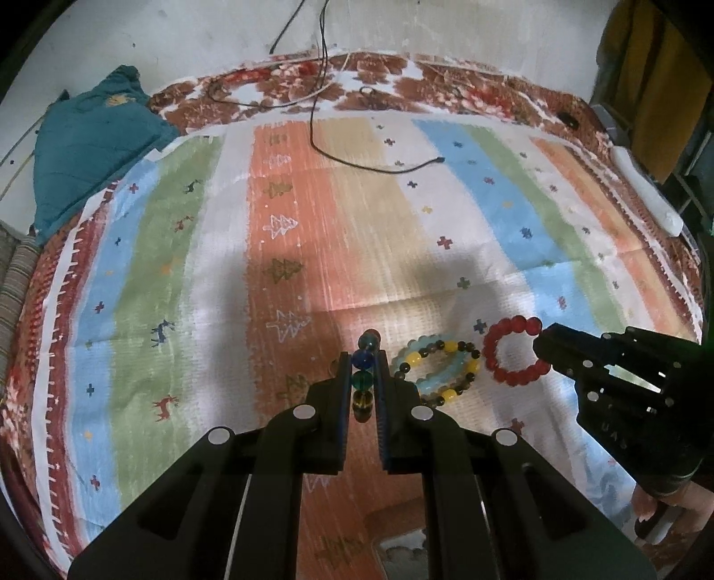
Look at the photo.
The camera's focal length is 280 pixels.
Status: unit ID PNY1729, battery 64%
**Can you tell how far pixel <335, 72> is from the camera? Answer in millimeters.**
555

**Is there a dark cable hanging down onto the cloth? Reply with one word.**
Yes

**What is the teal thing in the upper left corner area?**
A pillow or cushion

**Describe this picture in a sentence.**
Black gripper jaws reach over a striped, patterned cloth with several beaded bracelets, while another black gripping device is near the red one on the right.

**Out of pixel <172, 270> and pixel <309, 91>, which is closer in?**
pixel <172, 270>

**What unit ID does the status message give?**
PNY1729

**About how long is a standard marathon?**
A standard marathon is about 42.2 kilometres long.

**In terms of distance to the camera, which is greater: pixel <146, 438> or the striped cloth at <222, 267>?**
striped cloth at <222, 267>

